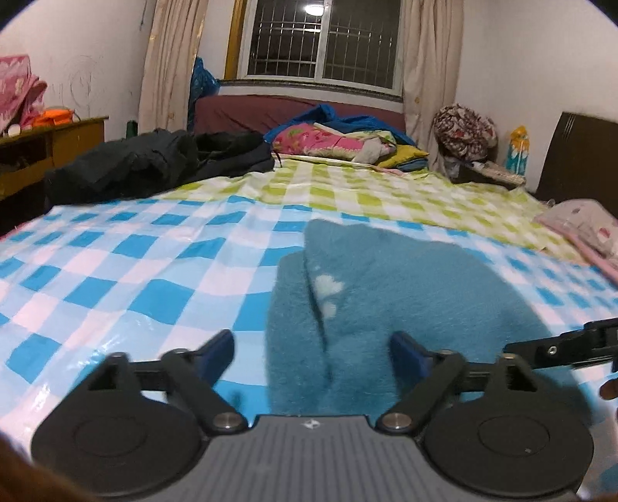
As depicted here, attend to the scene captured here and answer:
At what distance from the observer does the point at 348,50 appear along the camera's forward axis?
181.7 centimetres

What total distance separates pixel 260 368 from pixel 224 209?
36.1 cm

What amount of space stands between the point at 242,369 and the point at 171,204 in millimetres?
440

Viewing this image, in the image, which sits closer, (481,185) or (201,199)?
(201,199)

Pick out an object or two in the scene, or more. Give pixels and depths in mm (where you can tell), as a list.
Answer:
- blue-checked bedsheet (135, 270): 297 mm
- fuzzy teal garment (406, 294)

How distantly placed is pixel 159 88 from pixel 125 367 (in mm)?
2240

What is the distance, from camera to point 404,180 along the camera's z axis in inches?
38.24

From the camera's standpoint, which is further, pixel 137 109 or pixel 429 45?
pixel 137 109

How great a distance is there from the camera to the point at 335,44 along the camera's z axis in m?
1.795

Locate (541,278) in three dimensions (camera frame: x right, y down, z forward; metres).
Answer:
(0.436, 0.020, 0.419)

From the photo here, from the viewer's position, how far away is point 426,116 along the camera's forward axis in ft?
5.756

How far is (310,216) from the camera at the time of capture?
0.501 metres

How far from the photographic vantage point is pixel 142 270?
0.979 ft

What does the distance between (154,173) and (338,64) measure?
6.643 ft

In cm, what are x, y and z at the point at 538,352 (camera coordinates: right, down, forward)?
(14.4, 5.4, 13.5)

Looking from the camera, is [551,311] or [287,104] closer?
[551,311]

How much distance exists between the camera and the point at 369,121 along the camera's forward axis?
1.731 metres

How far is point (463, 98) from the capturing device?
1812mm
